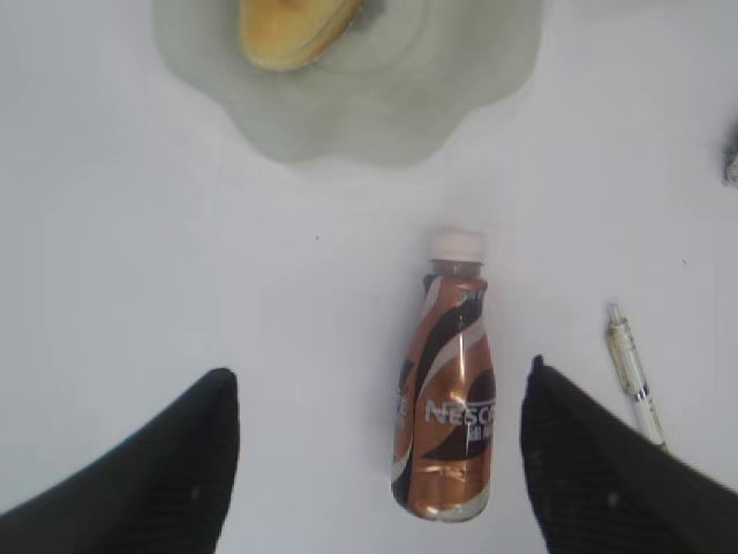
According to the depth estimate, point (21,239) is 354mm from the camera.
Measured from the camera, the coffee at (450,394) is 310mm away.
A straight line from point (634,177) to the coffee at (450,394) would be 183mm long.
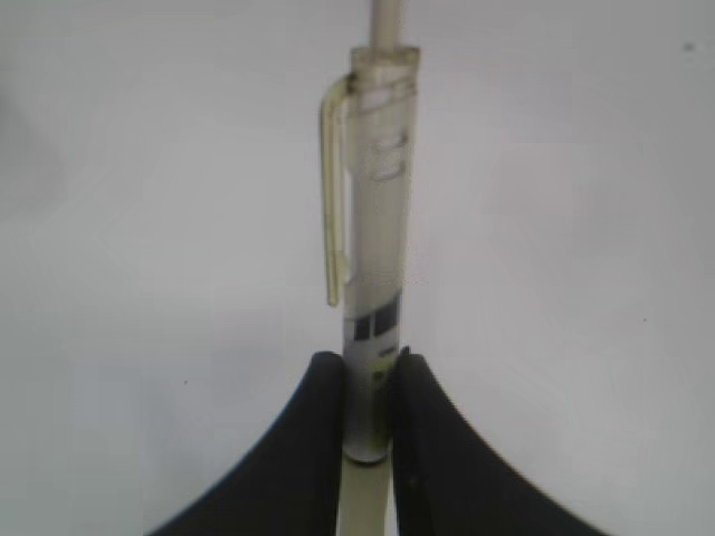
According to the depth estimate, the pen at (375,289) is 98mm from the camera.
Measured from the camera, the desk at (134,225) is 230mm away.
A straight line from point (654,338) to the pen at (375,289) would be 213mm long.
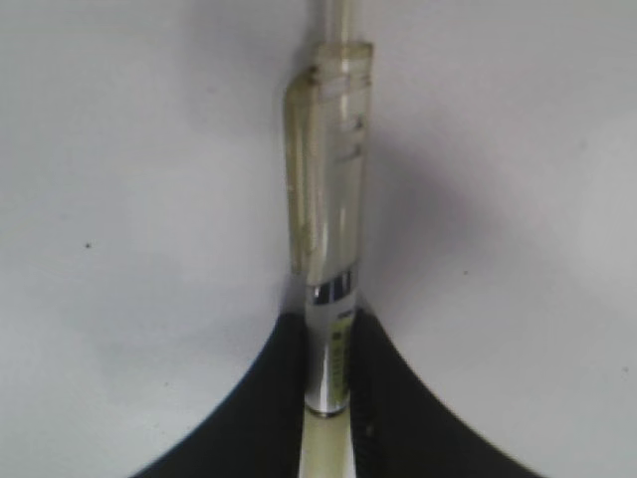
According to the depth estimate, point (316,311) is 107mm from the camera.
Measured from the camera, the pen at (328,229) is 99mm away.
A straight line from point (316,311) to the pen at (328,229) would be 20mm long.
